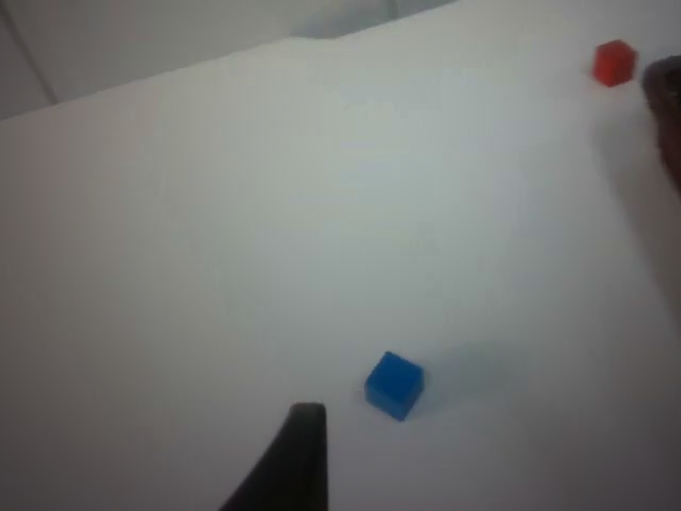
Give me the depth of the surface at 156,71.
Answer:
28.2 in.
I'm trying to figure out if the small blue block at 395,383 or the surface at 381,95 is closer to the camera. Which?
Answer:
The small blue block at 395,383.
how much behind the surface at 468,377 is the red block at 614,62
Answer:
6.5 in.
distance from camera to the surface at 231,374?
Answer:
18.4 in.
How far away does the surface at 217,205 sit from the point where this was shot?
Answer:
22.9 in.
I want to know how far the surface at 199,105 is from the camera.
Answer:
26.8 in.
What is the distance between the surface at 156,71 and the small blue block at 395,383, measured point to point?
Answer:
18.7 in.
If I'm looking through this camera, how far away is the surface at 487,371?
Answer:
17.7 in.
